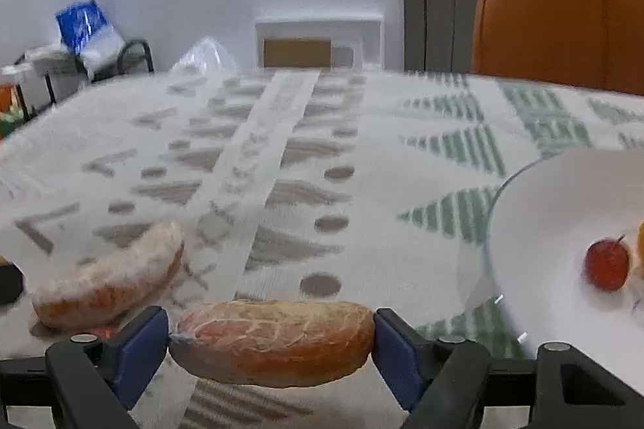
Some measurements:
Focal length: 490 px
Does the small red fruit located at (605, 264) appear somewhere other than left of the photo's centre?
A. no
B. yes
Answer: B
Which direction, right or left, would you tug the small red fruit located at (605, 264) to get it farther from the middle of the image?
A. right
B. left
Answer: A
